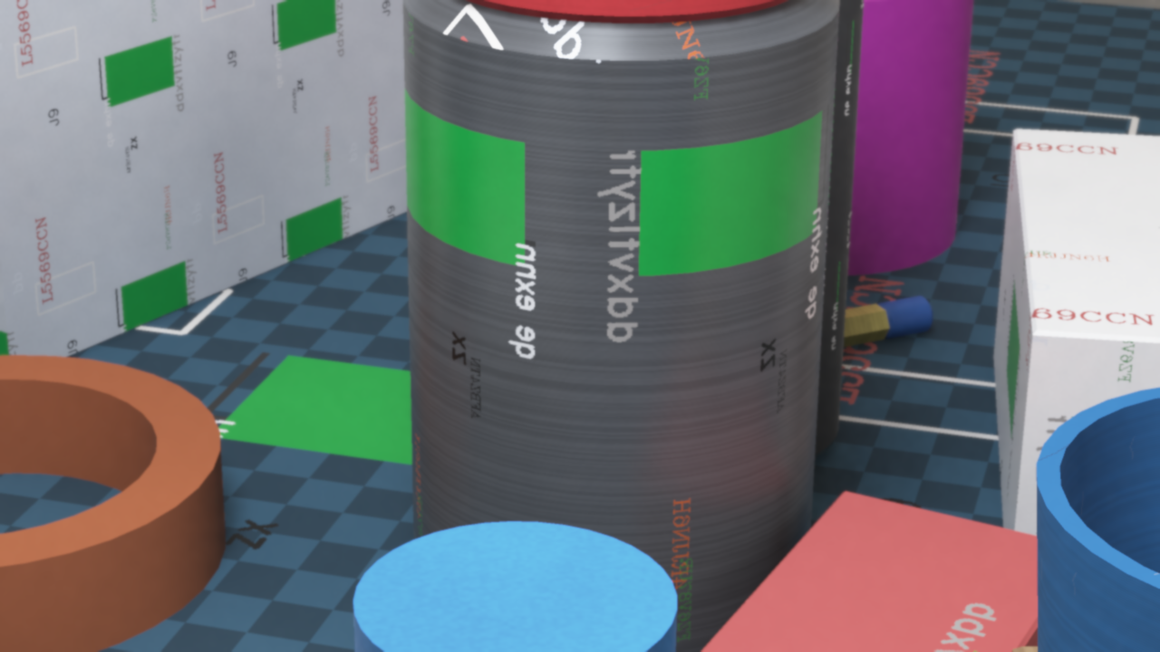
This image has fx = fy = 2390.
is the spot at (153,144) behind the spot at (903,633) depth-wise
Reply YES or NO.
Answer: YES.
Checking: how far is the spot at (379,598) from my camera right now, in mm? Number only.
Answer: 221
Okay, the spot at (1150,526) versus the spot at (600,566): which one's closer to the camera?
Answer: spot at (600,566)
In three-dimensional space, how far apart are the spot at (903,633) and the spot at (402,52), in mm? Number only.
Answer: 320
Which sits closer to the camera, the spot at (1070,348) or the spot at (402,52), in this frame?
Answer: spot at (1070,348)
